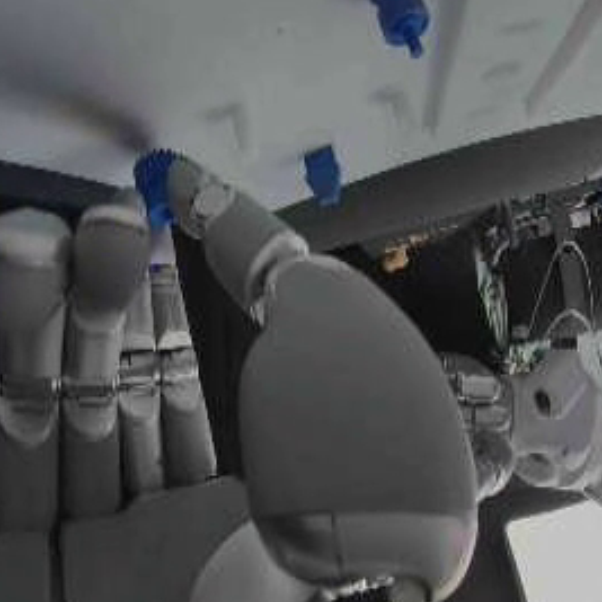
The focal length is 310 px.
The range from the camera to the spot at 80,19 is 49 millimeters.
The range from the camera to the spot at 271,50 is 89 millimeters.
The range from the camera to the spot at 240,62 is 90 millimeters.
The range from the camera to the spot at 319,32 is 87 millimeters.
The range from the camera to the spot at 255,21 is 75 millimeters.
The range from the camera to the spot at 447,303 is 2465 millimeters.
